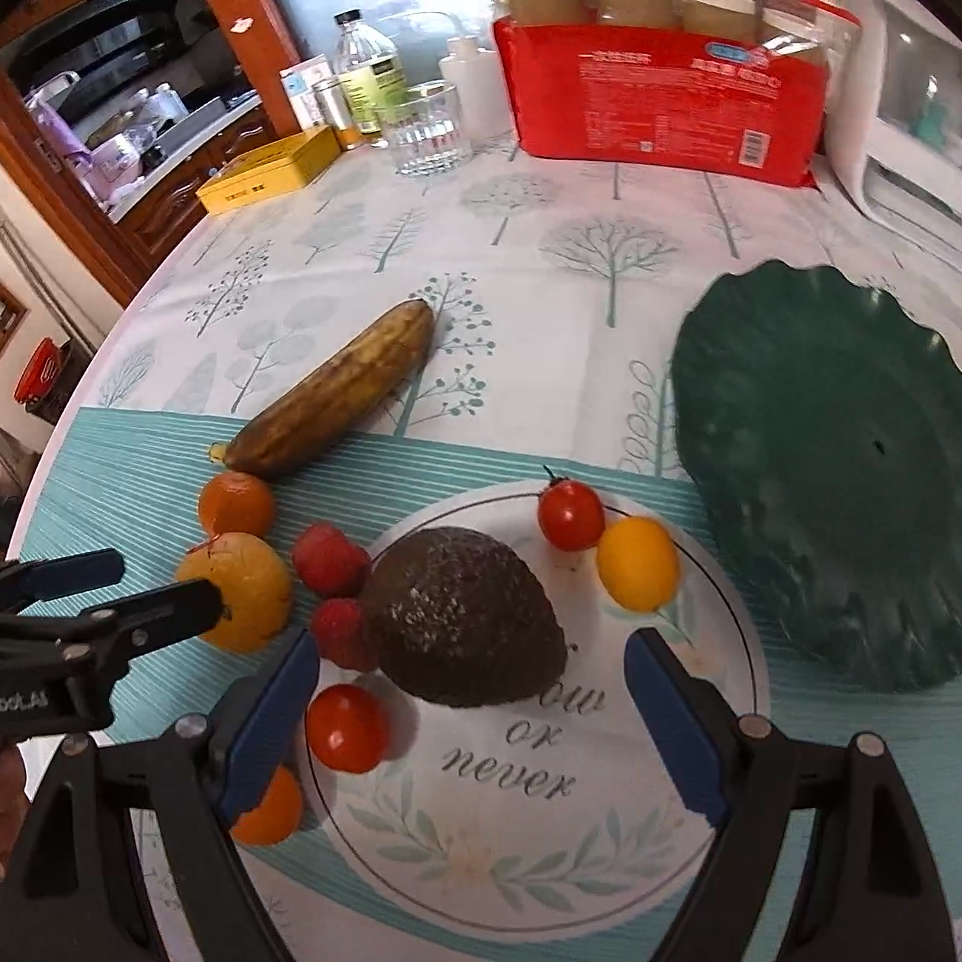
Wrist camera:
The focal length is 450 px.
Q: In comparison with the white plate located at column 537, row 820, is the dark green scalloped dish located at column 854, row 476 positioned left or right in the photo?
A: right
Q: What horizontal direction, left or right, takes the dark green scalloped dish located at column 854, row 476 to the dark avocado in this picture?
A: left
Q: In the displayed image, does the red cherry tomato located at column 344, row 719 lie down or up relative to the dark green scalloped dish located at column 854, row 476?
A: down
